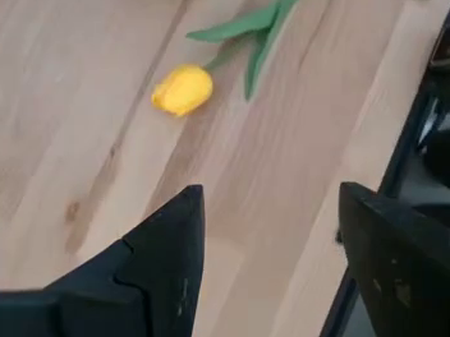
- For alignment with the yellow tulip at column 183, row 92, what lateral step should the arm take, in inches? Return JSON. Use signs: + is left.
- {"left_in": 1.9}
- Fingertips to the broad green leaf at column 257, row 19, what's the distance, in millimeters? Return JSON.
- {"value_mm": 282}
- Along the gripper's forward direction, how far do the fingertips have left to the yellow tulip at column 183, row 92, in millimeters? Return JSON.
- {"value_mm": 217}
